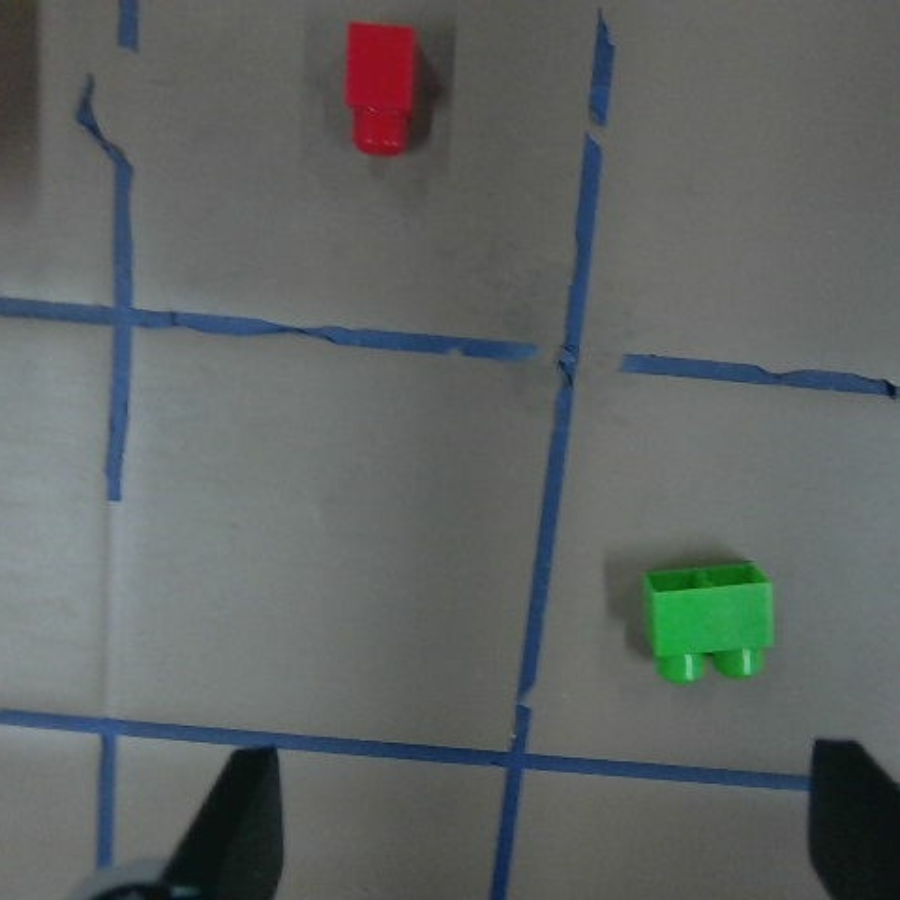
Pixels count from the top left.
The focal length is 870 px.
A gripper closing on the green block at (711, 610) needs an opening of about 6.5 cm.
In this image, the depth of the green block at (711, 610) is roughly 46.0 cm.
